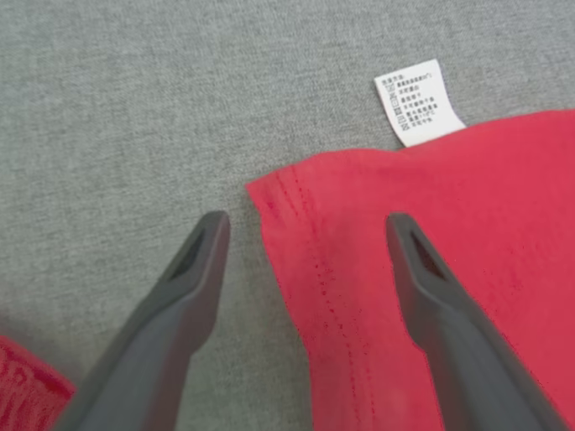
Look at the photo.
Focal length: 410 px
Q1. What's the distance to the point at [525, 191] from the camera position?
A1. 148 millimetres

Q2. Find which of the point at [33, 10] and the point at [40, 376] lies farther from the camera.
A2. the point at [33, 10]

Q3. Measure how far the point at [33, 10] and the point at [549, 345] are from each other.
A3. 219 millimetres

Q4. How far does the point at [60, 27] lie from the point of view of this shot?
A4. 148 millimetres

Q5. Depth reading at the point at [512, 106]?
A5. 149 millimetres

Q6. Estimate the camera's range to the point at [549, 345].
A6. 139 millimetres

Q7. Taking depth into account, what's the distance between the point at [500, 158] and the point at [60, 27]?
A7. 167 millimetres

Q8. Tell me how far into the scene the point at [500, 158] sits, measured from the camera.
A8. 148 millimetres

